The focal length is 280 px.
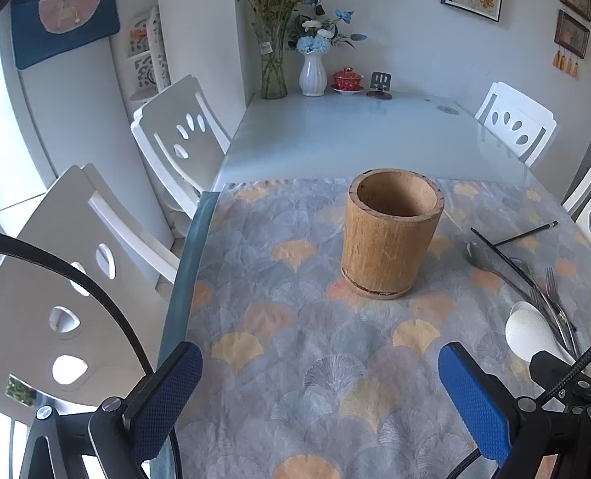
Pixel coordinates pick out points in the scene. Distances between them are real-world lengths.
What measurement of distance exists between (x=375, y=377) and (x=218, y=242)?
26.9 centimetres

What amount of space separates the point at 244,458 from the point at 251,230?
0.29 meters

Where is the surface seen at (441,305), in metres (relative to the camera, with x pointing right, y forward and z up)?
(0.174, 0.298, -0.076)

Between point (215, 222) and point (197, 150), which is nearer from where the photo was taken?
point (215, 222)

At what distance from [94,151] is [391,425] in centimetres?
112.6

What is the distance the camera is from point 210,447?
0.663 ft

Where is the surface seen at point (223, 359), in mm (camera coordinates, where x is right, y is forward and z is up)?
(-77, 269, -123)

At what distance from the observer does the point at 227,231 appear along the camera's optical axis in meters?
0.41

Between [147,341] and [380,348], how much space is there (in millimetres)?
357

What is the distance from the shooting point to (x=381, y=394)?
0.23 meters

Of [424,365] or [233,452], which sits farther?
[424,365]

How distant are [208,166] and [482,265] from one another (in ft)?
2.15

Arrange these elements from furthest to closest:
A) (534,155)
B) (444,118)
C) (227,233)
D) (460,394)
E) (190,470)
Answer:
(444,118) > (534,155) > (227,233) > (190,470) > (460,394)

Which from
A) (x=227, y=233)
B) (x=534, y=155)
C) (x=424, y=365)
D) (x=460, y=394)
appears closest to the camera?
(x=460, y=394)

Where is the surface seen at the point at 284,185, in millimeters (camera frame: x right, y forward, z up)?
(-19, 477, 93)

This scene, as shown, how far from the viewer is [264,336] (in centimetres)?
28.5

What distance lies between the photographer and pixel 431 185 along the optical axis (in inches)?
10.37

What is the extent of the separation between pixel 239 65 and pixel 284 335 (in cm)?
80.9

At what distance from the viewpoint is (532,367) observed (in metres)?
0.10

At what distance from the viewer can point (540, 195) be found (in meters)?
0.45

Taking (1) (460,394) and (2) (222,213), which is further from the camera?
(2) (222,213)

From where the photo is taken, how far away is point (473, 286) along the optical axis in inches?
12.25

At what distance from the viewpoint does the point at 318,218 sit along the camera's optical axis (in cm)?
41.4
